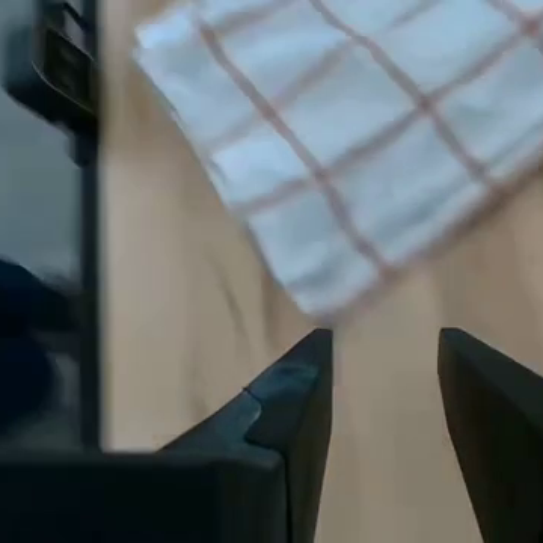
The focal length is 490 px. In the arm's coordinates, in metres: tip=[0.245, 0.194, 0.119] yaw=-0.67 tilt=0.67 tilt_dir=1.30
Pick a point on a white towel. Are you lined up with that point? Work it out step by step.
White towel: at (370, 110)
Spot straight below the gripper: (447, 379)
Offset right in the image ~ -0.033 m
Offset up in the image ~ 0.145 m
Image right, in the arm's axes = (cos(yaw), sin(yaw)) = (cos(-0.67), sin(-0.67)) = (0.784, -0.621)
Image up, in the arm's axes = (-sin(yaw), cos(yaw)) = (0.621, 0.784)
Move = offset right * image right + offset up * image up = -0.033 * (0.784, -0.621) + 0.145 * (0.621, 0.784) = (0.064, 0.134) m
Goal = tip + move = (0.245, 0.194) + (0.064, 0.134) = (0.309, 0.328) m
Distance to move = sqrt(0.064**2 + 0.134**2) = 0.148 m
Lined up (within 0.02 m)? 0.148 >= 0.02, so no
